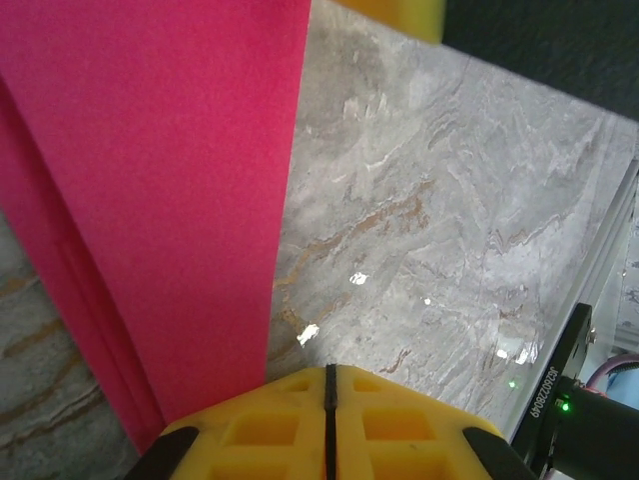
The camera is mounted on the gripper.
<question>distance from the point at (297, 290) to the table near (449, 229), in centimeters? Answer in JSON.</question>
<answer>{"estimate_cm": 7}</answer>
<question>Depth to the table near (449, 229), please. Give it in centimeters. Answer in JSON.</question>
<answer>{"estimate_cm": 13}</answer>
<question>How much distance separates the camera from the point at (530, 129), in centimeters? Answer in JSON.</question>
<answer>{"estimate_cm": 17}</answer>
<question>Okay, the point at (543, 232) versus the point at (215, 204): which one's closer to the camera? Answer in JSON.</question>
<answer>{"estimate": "point at (215, 204)"}</answer>
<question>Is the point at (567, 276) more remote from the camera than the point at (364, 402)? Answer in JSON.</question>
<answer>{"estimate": true}</answer>
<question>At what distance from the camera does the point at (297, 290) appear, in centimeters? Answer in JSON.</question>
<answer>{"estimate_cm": 9}</answer>
